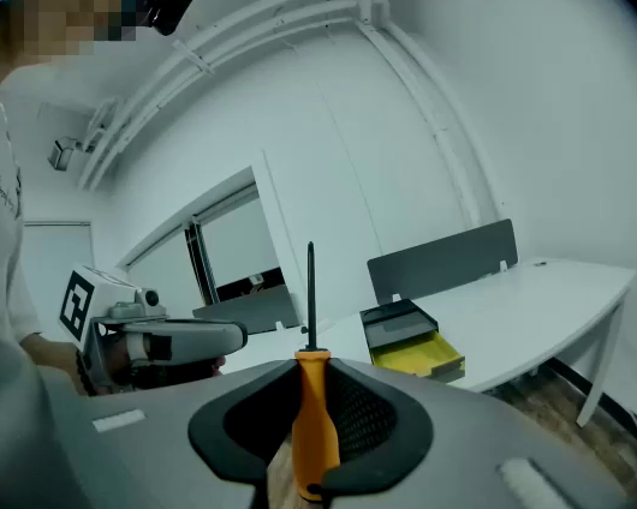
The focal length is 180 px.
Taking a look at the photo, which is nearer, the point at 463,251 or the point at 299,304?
the point at 463,251

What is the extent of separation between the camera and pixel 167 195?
4.231ft

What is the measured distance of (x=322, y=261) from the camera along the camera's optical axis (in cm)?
101.4

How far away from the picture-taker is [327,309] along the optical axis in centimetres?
101.1

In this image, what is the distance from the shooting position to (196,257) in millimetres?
1408

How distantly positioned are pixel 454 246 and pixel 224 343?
964 millimetres

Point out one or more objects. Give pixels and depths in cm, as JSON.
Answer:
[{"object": "screwdriver", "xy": [314, 430], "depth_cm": 9.2}]

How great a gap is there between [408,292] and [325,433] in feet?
2.763

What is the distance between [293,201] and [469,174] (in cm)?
101.1

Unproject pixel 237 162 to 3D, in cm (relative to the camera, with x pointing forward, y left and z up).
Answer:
(112.7, 54.9, 64.0)

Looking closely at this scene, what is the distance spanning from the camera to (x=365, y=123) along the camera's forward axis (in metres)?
0.950

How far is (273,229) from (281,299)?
0.411m

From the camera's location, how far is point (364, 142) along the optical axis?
3.133 ft

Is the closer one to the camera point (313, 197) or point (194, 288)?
point (313, 197)

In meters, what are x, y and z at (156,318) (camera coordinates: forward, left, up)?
(0.160, 0.189, -0.071)

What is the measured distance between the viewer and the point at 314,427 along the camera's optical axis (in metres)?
0.092

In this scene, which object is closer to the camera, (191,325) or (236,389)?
(236,389)

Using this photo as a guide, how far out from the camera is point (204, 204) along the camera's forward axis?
1313 mm
